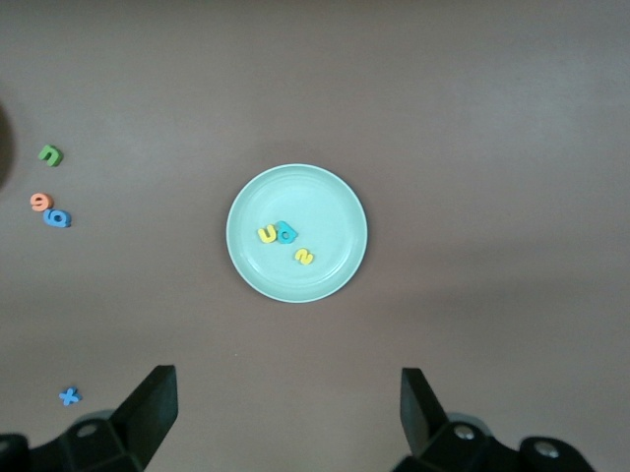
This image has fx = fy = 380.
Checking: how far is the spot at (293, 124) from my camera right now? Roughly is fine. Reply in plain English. The estimated depth of the spot at (293, 124) from the camera is 21 inches.
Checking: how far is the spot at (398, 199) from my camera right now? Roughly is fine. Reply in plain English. The estimated depth of the spot at (398, 199) from the camera is 22 inches.
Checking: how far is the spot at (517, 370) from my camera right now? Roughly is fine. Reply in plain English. The estimated depth of the spot at (517, 370) from the camera is 23 inches.
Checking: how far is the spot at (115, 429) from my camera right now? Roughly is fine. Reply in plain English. The estimated depth of the spot at (115, 429) from the camera is 4 inches.
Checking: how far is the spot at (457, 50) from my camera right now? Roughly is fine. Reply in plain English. The estimated depth of the spot at (457, 50) from the camera is 21 inches.
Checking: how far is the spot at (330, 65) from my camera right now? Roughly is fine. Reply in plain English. The estimated depth of the spot at (330, 65) from the camera is 21 inches.
